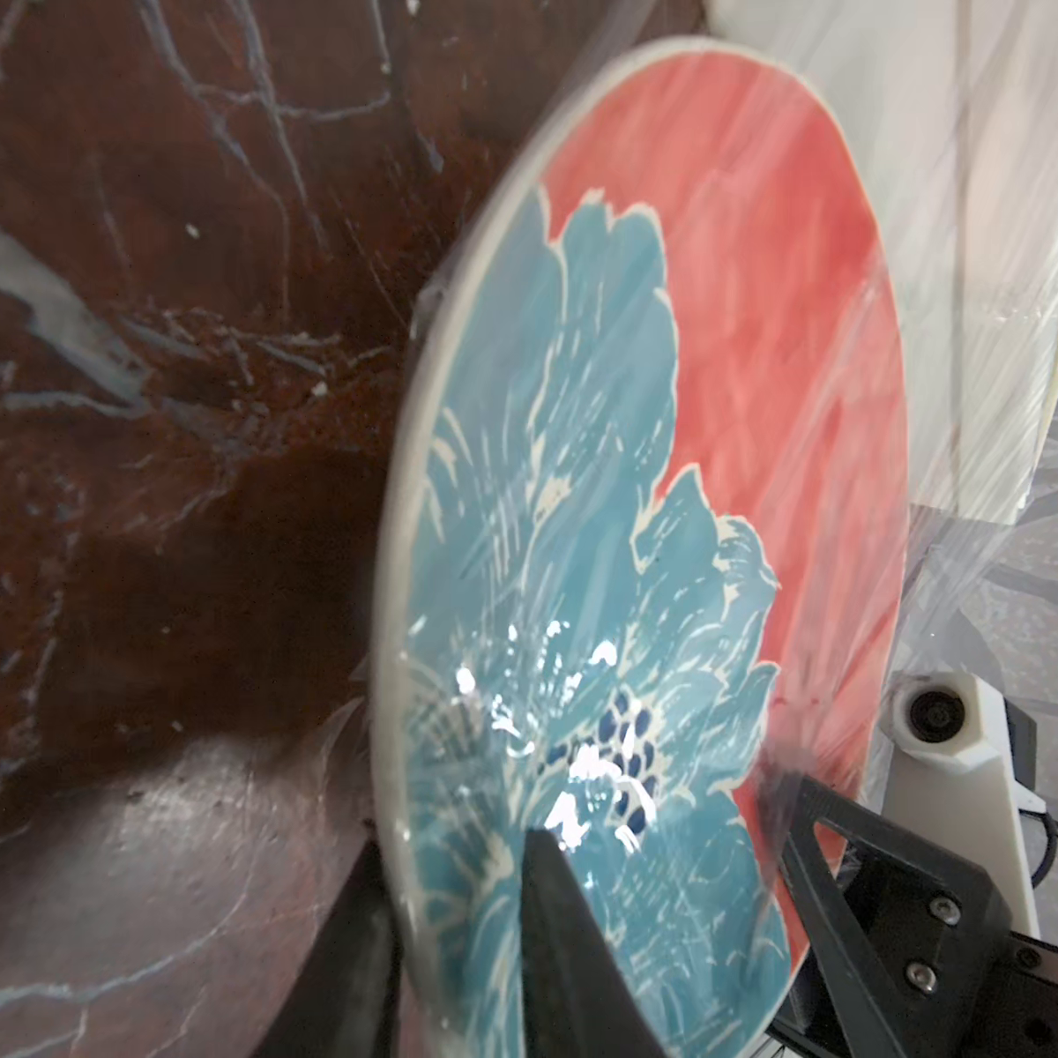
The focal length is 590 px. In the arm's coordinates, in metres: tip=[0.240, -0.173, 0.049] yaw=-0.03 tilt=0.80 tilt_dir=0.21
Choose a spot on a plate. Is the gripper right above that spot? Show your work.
Plate: at (644, 541)
Spot straight below the gripper: (330, 750)
Gap right in the picture ≈ 0.067 m
Gap up in the picture ≈ 0.032 m
Picture right, in the arm's axes = (cos(yaw), sin(yaw)) = (cos(-0.03), sin(-0.03)) = (1.000, -0.030)
Picture up, in the arm's axes = (-sin(yaw), cos(yaw)) = (0.030, 1.000)
Move = gap right · picture right + gap up · picture up = 0.067 · (1.000, -0.030) + 0.032 · (0.030, 1.000) = (0.068, 0.030) m
New position = tip + move = (0.240, -0.173) + (0.068, 0.030) = (0.308, -0.143) m
Length of the move = √(0.068² + 0.030²) = 0.074 m
Lined up (within 0.02 m)? 0.074 ≥ 0.02, so no
